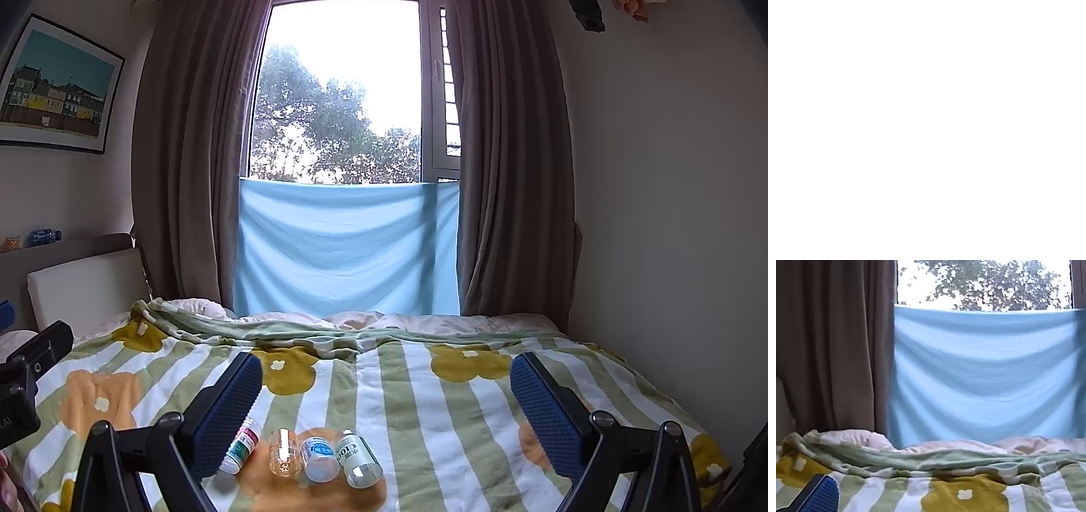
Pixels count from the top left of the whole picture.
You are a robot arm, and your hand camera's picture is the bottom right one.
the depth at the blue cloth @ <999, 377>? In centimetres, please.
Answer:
Somewhere near 134.2 cm.
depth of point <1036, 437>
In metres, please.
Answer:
It's roughly 1.141 m from the lens.
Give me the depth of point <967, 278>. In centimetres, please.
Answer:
That's 134.7 cm.
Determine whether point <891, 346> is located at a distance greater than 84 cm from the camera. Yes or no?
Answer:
yes
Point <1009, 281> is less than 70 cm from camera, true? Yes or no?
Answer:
no
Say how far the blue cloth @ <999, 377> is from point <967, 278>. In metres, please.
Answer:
Close to 0.492 m.
